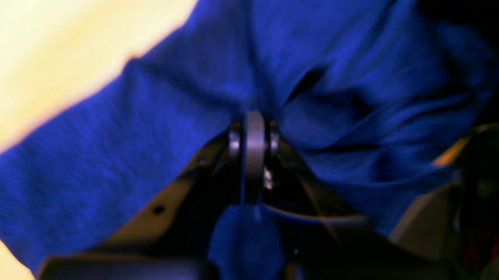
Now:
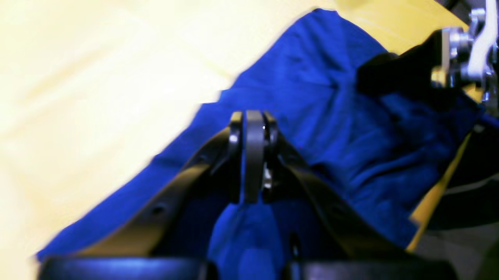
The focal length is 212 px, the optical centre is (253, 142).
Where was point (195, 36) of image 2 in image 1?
out of view
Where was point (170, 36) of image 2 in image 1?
out of view
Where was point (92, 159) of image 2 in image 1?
[43, 42]
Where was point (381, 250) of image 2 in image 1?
on the gripper
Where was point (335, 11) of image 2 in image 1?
out of view
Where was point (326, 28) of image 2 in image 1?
out of view
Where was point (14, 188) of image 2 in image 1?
out of view
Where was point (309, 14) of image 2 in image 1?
out of view
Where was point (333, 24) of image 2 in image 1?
out of view
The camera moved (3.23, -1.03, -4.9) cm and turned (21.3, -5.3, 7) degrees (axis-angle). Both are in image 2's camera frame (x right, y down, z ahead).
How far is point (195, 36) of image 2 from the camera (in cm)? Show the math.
Match in image 1: out of view, so can't triangulate
Estimated depth ≈ 28.5 cm
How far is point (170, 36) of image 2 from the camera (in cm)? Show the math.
Match in image 1: out of view, so can't triangulate
Estimated depth ≈ 28.2 cm
